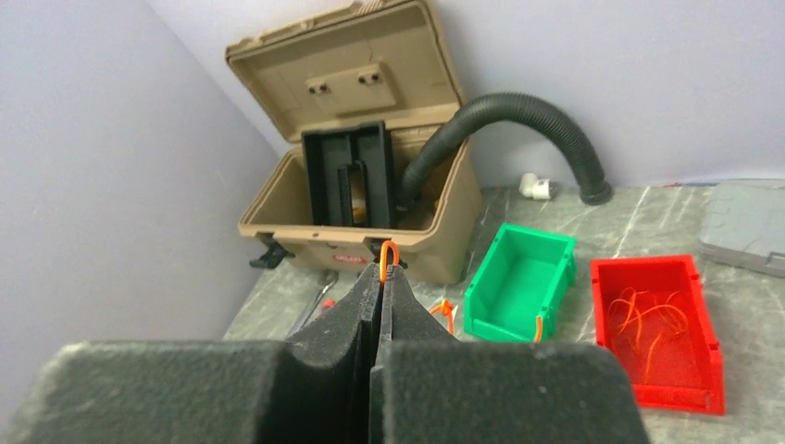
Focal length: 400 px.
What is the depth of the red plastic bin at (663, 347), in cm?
47.9
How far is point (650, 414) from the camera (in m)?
0.486
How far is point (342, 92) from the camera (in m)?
0.765
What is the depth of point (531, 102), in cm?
59.5
